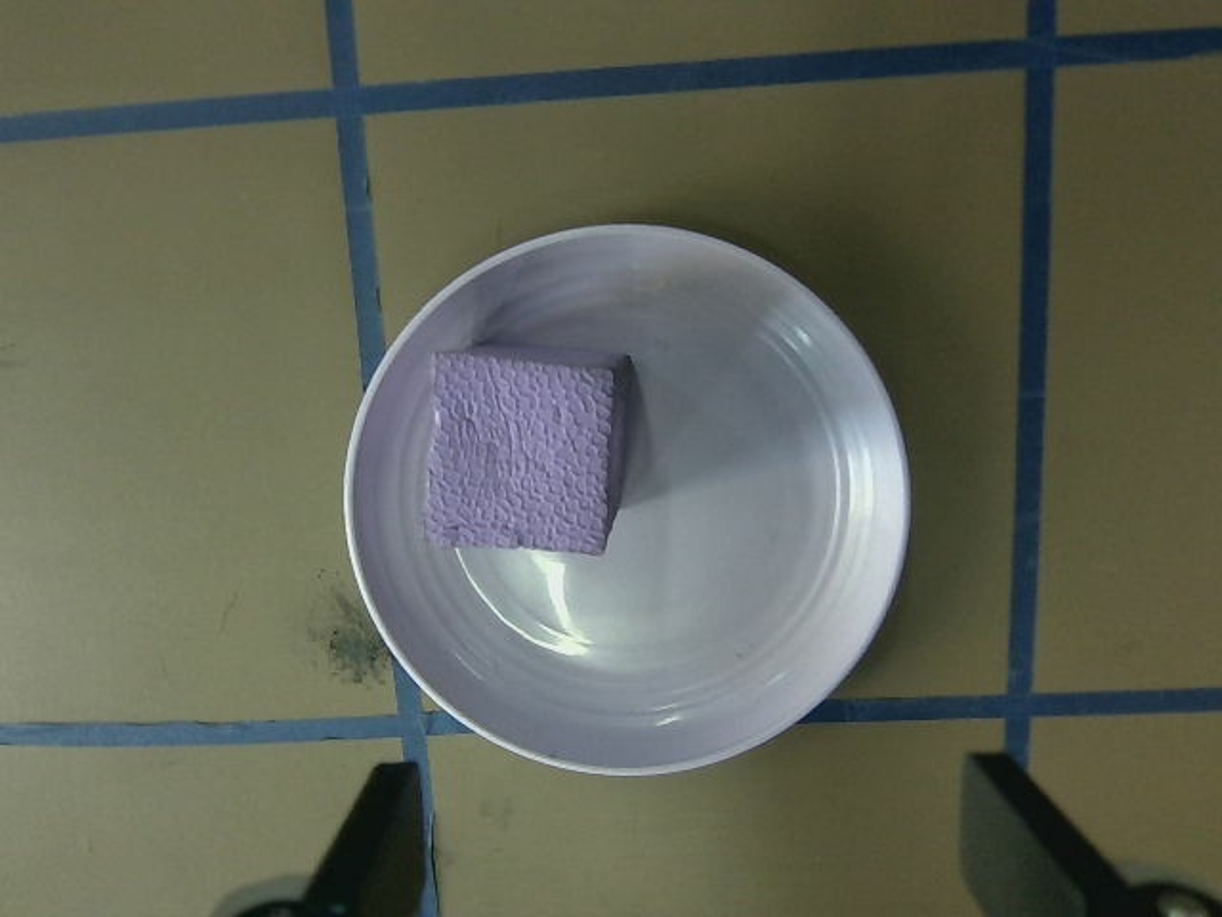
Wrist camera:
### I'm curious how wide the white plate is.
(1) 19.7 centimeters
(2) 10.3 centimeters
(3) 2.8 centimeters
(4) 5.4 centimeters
(1) 19.7 centimeters

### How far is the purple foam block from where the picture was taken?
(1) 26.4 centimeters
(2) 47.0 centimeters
(1) 26.4 centimeters

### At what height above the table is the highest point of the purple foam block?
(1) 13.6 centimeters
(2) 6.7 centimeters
(2) 6.7 centimeters

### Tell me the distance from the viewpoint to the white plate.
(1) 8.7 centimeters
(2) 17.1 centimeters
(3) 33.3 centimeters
(3) 33.3 centimeters

